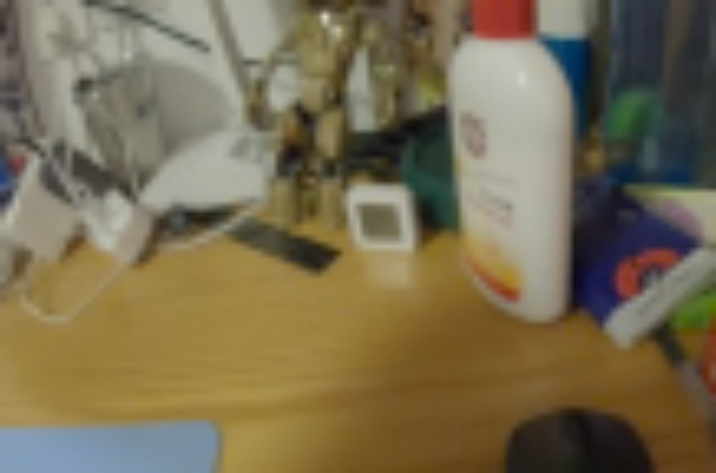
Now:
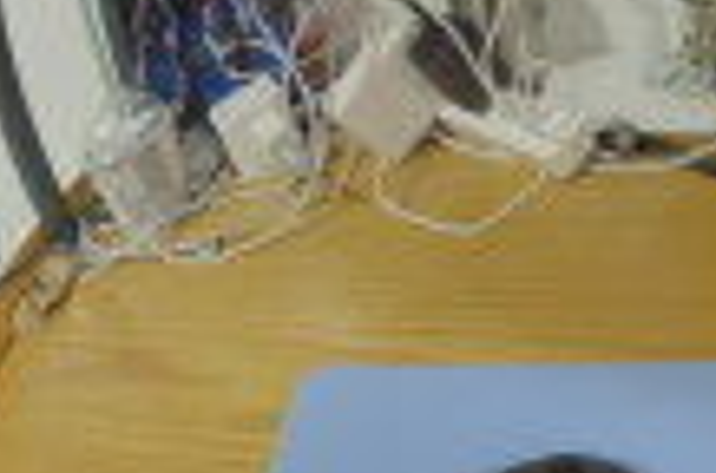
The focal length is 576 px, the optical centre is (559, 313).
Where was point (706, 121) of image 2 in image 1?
[255, 185]
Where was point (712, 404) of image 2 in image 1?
[123, 460]
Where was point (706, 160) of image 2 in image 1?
[241, 226]
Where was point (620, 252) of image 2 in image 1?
[131, 330]
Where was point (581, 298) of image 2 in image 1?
[93, 373]
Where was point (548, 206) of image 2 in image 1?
[113, 292]
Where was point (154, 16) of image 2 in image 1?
out of view
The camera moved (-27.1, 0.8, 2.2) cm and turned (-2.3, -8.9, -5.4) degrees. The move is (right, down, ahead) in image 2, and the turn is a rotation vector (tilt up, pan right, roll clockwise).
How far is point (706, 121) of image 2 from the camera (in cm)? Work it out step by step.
Match in image 1: (255, 185)
Lens distortion: too large to triangulate
Estimated depth ≈ 40.6 cm
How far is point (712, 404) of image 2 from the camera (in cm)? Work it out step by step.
Match in image 1: (123, 460)
Lens distortion: too large to triangulate
Estimated depth ≈ 24.9 cm
